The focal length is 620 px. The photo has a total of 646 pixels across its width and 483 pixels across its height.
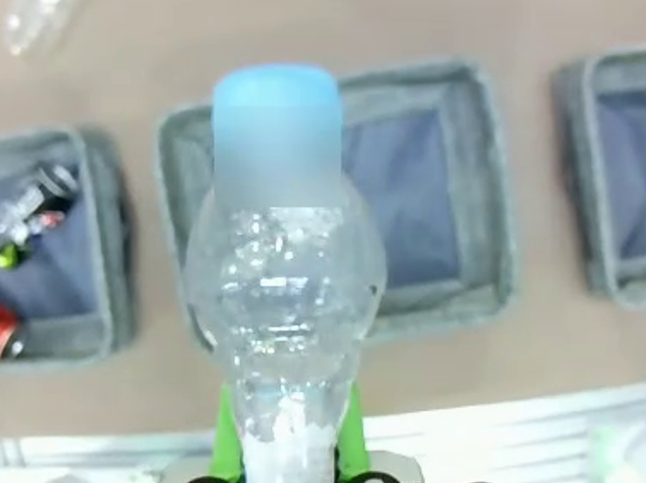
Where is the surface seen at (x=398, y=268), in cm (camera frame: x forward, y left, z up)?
(58.4, -7.1, -2.4)

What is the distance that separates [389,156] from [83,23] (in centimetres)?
33.9

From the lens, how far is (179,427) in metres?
0.617

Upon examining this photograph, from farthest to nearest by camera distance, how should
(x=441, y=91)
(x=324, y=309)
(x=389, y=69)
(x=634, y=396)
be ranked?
1. (x=634, y=396)
2. (x=441, y=91)
3. (x=389, y=69)
4. (x=324, y=309)

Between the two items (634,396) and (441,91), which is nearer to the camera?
(441,91)

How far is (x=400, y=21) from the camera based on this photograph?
22.37 inches

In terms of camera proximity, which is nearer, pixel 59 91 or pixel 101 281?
pixel 101 281

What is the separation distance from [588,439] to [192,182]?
58.9cm

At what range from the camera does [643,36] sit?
555 mm

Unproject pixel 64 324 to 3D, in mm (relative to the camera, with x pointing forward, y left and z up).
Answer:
(608, 267, -86)

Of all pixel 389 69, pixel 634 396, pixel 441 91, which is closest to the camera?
pixel 389 69

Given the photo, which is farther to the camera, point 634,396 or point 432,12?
point 634,396

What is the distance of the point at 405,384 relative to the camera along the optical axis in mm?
599

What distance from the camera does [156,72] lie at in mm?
585

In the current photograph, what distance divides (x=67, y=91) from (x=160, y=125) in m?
0.171

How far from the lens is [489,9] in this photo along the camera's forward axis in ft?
1.846

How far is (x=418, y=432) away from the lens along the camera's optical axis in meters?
0.749

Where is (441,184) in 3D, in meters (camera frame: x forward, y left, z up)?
(0.574, -0.110, 0.053)

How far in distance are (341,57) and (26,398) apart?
0.492 meters

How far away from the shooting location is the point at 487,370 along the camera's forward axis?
59.3 cm

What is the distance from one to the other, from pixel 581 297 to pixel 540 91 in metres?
0.202

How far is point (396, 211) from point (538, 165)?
0.145m

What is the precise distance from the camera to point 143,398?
0.616 m
